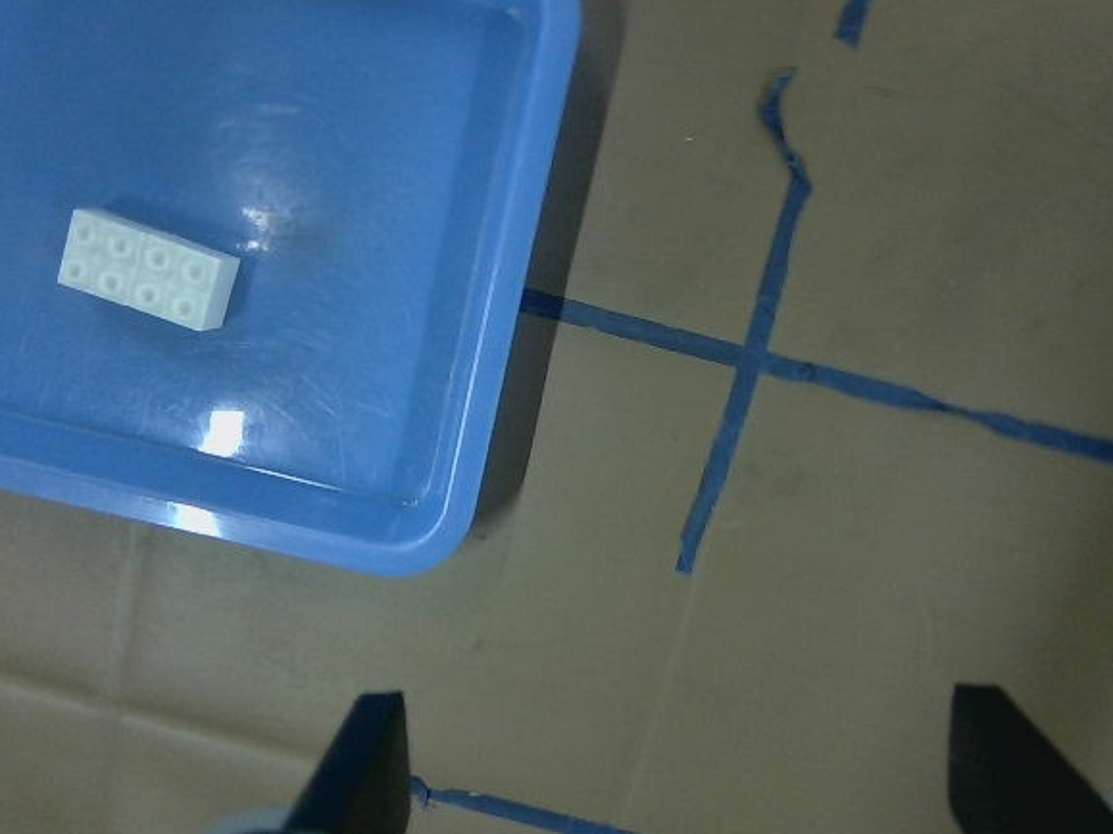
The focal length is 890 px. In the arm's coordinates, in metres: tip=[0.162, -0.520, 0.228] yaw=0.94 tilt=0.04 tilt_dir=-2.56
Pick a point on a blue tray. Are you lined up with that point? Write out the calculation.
Blue tray: at (320, 102)
Spot straight below the gripper: (658, 466)
Offset right in the picture ~ -0.139 m
Offset up in the picture ~ 0.158 m
Picture right, in the arm's axes = (cos(yaw), sin(yaw)) = (cos(0.94), sin(0.94)) = (0.590, 0.808)
Picture up, in the arm's axes = (-sin(yaw), cos(yaw)) = (-0.808, 0.590)
Move = offset right * picture right + offset up * picture up = -0.139 * (0.590, 0.808) + 0.158 * (-0.808, 0.590) = (-0.210, -0.019) m
New position = tip + move = (0.162, -0.520) + (-0.210, -0.019) = (-0.048, -0.539) m
Distance to move = sqrt((-0.210)**2 + (-0.019)**2) = 0.211 m
Lined up (within 0.02 m)? 0.211 >= 0.02, so no
